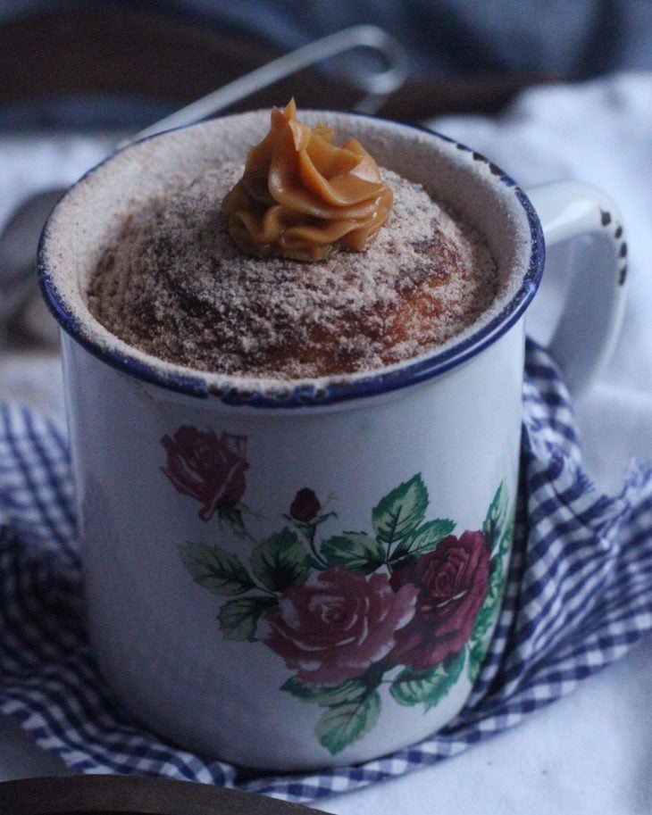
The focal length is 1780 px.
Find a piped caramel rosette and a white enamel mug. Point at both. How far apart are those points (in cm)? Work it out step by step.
Piped caramel rosette: pixel (306, 193), depth ≈ 30.6 cm
White enamel mug: pixel (307, 478), depth ≈ 29.2 cm
Difference across the image ≈ 4.8 cm
Depth difference = 30.6 - 29.2 = 1.4 cm
Straight-line distance = sqrt(difference across the image^2 + depth difference^2) = sqrt(4.8^2 + 1.4^2) = 5.0 cm
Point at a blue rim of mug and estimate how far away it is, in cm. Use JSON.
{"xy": [322, 385], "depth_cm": 27.9}
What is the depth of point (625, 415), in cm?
41.0
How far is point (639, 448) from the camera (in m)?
0.41
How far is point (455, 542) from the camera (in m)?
0.31
